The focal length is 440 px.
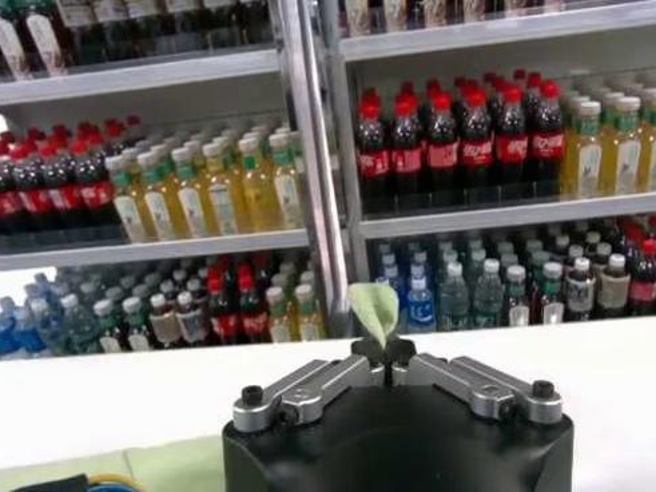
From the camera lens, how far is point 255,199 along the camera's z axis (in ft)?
3.20

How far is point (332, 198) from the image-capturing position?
0.81 meters

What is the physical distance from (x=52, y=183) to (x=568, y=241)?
3.869 ft

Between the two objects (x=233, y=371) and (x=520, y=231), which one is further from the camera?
(x=520, y=231)

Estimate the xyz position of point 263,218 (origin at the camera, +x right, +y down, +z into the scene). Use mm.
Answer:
(-138, -59, 987)

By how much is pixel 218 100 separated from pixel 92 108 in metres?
0.35

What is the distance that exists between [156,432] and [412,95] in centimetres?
81.1

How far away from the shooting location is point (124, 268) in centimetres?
129.9

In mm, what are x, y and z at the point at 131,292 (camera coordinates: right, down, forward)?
(-510, 121, 1209)

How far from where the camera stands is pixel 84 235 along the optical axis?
3.489ft

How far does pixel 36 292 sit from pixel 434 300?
1071 millimetres

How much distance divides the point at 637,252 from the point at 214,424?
36.44 inches

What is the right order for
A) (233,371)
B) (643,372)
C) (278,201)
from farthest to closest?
(278,201), (233,371), (643,372)

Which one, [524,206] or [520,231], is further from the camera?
[520,231]

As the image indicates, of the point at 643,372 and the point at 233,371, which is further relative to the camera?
the point at 233,371

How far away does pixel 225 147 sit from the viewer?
974 mm

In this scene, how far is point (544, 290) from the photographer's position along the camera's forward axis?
936 mm

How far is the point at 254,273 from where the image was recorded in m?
1.10

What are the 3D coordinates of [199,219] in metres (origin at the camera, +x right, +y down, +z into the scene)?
(-0.278, -0.057, 1.003)

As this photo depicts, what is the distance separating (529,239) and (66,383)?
1000mm

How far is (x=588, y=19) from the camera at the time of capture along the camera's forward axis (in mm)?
756

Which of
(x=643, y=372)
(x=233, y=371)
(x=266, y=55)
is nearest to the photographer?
(x=643, y=372)

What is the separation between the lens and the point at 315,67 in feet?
2.45
